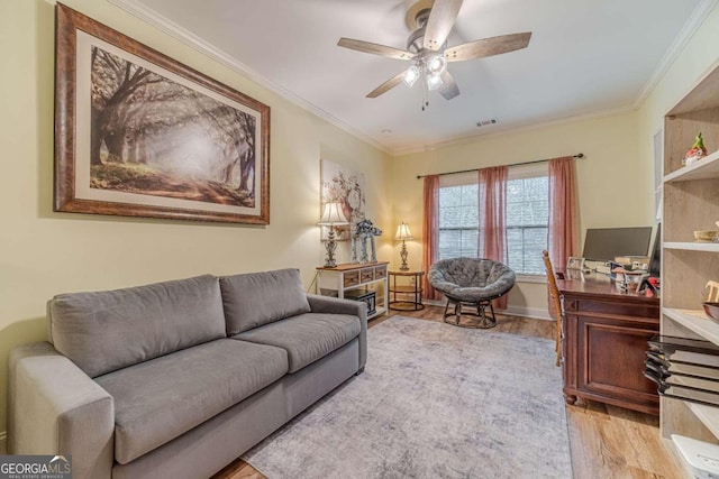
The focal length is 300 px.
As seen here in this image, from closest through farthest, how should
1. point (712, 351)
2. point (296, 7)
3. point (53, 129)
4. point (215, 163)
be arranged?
point (712, 351) → point (53, 129) → point (296, 7) → point (215, 163)

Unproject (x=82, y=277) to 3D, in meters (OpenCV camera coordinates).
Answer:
(-1.73, 0.24, 1.89)

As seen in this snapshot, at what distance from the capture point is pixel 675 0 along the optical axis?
205 cm

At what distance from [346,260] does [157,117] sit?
2812 mm

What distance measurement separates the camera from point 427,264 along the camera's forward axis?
5152 millimetres

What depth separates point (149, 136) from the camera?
2172 mm

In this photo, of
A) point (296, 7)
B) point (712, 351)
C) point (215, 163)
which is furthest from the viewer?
point (215, 163)

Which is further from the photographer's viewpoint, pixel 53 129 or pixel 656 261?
pixel 656 261

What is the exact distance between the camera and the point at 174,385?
138 centimetres

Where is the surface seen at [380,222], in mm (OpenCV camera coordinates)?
(369, -299, 5355)

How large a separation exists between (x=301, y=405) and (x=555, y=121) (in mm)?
4686

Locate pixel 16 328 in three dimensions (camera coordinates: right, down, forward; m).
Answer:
(-1.87, 0.48, 1.65)

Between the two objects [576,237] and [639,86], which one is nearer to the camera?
[639,86]

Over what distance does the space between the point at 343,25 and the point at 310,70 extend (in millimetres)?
718

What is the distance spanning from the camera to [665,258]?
5.40 feet

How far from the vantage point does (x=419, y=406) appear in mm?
2068

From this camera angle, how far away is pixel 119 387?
1.37 m

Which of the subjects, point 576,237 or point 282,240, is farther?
point 576,237

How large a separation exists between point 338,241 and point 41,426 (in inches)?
131

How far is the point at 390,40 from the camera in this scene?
249 centimetres

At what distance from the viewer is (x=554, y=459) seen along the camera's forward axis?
1.57 metres

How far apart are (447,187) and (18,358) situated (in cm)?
501

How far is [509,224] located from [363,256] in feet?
7.41
